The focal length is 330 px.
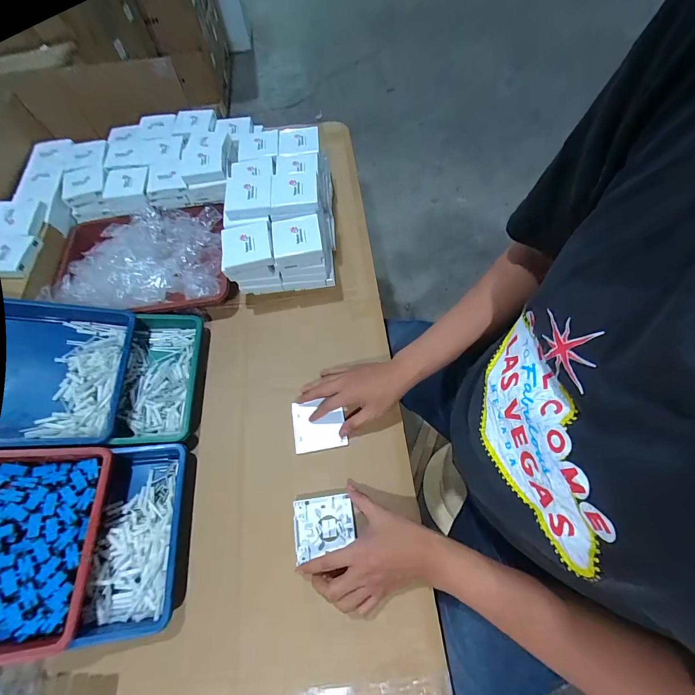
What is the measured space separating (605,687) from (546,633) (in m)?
0.05

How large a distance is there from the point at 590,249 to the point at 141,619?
0.65m

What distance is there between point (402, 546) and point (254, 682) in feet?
0.85

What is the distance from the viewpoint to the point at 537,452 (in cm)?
27.4

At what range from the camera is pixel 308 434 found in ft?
1.78

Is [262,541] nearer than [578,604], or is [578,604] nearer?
[578,604]

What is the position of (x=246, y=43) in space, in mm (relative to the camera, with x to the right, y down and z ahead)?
(-512, -1535, 1672)

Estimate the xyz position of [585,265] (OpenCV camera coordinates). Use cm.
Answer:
(16.8, -5.8, 23.4)

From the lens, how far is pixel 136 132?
28.41 inches

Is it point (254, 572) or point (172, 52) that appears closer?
point (254, 572)

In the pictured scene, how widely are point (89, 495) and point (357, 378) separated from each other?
1.367 ft

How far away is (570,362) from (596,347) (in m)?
0.02

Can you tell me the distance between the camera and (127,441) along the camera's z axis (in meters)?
0.50

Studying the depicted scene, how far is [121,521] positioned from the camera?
1.585ft

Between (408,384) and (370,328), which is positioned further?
(370,328)

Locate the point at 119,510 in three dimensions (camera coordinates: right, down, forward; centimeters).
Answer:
(-33.9, 24.2, 49.1)

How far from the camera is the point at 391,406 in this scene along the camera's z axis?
51.7cm

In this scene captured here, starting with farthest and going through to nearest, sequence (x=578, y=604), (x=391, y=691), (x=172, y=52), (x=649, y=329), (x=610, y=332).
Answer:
(x=172, y=52)
(x=391, y=691)
(x=578, y=604)
(x=610, y=332)
(x=649, y=329)

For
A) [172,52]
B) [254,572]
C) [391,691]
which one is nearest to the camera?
[391,691]

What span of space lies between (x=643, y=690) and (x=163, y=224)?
912 mm

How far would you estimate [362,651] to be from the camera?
1.442ft

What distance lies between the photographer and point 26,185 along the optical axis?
0.64 metres

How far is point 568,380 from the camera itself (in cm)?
24.5
